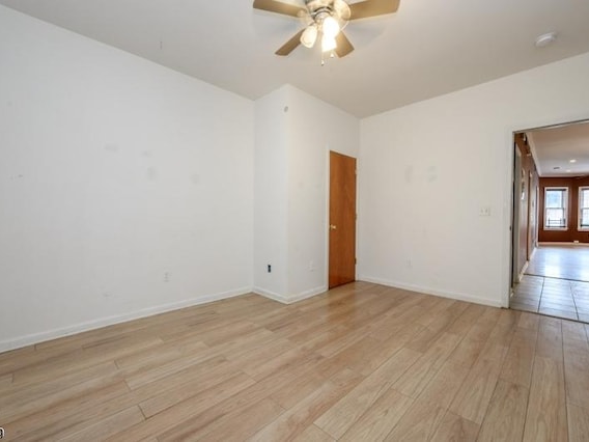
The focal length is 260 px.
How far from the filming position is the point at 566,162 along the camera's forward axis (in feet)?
26.5

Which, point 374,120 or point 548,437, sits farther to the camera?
point 374,120

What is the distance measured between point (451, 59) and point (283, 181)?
2.26m

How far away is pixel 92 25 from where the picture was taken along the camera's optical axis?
224cm

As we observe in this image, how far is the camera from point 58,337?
226cm

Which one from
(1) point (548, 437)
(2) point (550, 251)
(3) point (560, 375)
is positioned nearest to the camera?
(1) point (548, 437)

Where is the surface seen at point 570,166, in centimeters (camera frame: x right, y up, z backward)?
(868, 172, -872)

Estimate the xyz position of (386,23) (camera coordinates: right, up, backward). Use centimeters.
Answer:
(78, 171, -230)

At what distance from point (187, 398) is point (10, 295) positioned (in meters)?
1.85

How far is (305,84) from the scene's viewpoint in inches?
133

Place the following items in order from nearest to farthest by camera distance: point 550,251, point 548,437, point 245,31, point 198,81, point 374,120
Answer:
point 548,437, point 245,31, point 198,81, point 374,120, point 550,251

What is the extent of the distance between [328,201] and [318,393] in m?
2.70

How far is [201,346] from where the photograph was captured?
223 centimetres

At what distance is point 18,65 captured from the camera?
6.80ft

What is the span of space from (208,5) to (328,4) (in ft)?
3.19

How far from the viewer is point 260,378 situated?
182cm

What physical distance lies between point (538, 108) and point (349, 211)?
2.55 m

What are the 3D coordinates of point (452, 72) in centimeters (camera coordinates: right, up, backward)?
(184, 175, -316)

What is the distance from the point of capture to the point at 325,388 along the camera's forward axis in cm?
173

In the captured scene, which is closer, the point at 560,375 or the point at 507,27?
the point at 560,375

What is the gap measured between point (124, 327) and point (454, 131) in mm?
4704

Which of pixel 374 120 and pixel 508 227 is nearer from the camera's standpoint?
pixel 508 227

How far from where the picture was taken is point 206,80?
322cm
